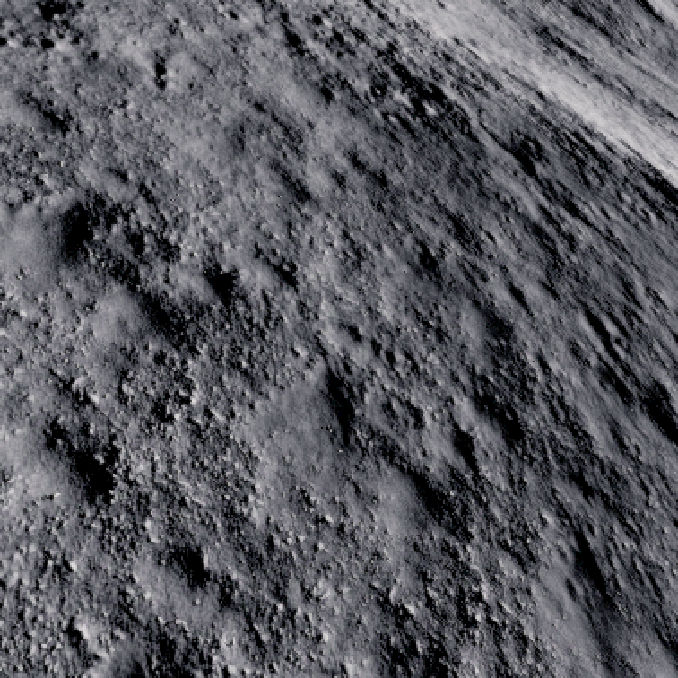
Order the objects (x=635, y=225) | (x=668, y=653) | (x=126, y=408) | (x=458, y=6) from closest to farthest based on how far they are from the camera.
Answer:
(x=126, y=408)
(x=668, y=653)
(x=635, y=225)
(x=458, y=6)

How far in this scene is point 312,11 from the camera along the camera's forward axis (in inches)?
702

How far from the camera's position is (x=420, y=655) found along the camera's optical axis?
19.2 ft

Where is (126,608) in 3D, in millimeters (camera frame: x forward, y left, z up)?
(5100, 1904, -2436)

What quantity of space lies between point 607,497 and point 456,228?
5945mm

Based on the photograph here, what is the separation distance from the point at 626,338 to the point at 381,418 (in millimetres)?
6630

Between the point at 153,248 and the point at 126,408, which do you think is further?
the point at 153,248

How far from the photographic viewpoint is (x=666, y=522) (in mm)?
8524

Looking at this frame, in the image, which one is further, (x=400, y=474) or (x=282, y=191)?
(x=282, y=191)

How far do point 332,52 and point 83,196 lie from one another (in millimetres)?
10069

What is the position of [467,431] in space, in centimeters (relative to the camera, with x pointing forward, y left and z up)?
(821, -187, -136)

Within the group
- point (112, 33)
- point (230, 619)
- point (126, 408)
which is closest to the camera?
point (230, 619)

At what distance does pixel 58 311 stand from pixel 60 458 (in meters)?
1.90

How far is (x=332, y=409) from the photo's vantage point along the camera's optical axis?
7.47 metres

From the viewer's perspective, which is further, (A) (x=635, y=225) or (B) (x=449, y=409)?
(A) (x=635, y=225)

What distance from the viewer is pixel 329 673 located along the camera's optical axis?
5408mm

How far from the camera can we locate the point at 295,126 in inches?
469

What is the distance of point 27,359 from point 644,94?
42557 mm

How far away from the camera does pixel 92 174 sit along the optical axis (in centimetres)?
849

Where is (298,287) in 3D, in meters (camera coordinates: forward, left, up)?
(8.72, 0.59, 0.75)

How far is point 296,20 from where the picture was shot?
16567 mm

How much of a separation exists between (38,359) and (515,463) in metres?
6.30

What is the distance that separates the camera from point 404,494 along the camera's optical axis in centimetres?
706
